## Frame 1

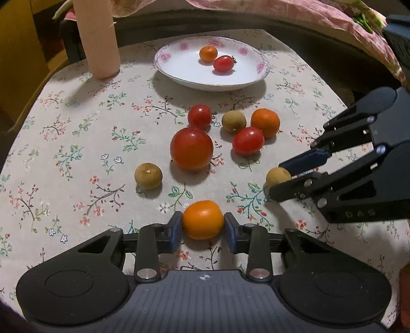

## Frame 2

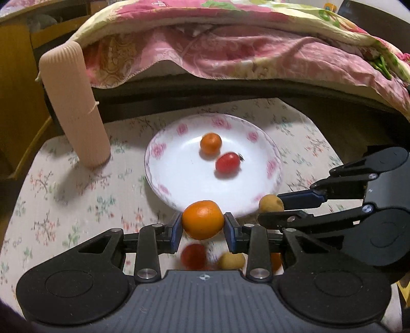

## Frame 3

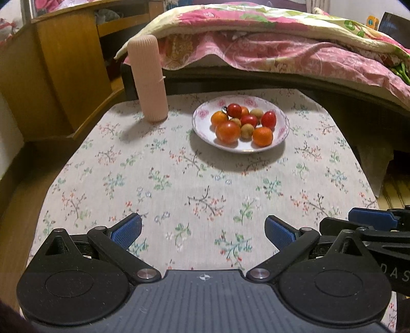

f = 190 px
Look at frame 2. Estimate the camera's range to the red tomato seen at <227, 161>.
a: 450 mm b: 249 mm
b
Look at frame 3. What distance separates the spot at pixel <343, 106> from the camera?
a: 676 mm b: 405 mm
b
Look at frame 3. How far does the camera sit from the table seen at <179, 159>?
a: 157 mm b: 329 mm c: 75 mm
b
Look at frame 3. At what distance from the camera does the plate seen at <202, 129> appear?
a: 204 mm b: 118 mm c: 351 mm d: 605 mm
c
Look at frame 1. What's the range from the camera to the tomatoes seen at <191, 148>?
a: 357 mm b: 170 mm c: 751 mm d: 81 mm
b
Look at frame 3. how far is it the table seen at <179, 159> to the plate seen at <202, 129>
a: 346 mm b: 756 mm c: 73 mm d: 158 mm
c
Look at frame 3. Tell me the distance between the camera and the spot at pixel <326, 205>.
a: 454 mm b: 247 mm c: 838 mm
b
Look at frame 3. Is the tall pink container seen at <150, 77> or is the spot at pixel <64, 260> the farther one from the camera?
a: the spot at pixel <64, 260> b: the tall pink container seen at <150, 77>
b
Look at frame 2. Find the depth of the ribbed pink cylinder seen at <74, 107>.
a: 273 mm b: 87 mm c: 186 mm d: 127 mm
c
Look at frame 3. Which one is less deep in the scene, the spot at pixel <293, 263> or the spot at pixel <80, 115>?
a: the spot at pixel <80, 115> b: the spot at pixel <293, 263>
b
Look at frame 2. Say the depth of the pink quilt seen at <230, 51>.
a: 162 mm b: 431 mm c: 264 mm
c
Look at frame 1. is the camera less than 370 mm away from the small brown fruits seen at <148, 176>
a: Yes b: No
a
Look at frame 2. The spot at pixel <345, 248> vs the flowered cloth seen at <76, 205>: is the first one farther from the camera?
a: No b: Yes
a
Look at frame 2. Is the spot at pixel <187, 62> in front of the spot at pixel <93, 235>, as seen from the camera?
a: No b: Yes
a
